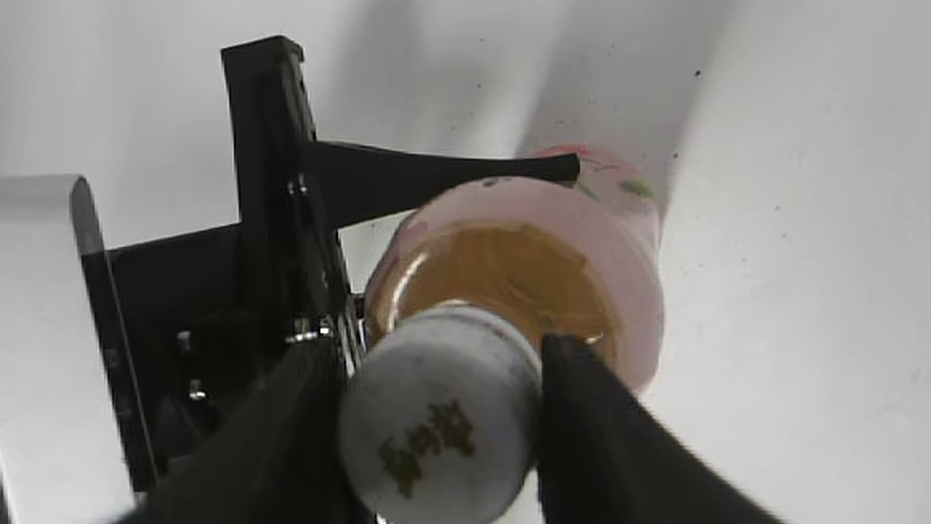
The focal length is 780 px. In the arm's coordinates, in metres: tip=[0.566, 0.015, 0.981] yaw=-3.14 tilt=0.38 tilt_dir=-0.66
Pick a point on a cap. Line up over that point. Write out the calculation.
Cap: pixel (435, 430)
Spot straight below the gripper: (443, 396)
Offset right in the image ≈ 0.003 m
Offset up in the image ≈ 0.002 m
Image right, in the arm's axes = (cos(yaw), sin(yaw)) = (cos(-3.14), sin(-3.14)) = (-1.000, -0.002)
Image up, in the arm's axes = (-sin(yaw), cos(yaw)) = (0.002, -1.000)
Move = offset right × image right + offset up × image up = 0.003 × (-1.000, -0.002) + 0.002 × (0.002, -1.000) = (-0.003, -0.002) m
New position = tip + move = (0.566, 0.015) + (-0.003, -0.002) = (0.563, 0.013) m
Distance to move = √((-0.003)² + (-0.002)²) = 0.004 m
Lined up before moving (within 0.02 m)? 0.004 < 0.02, so yes
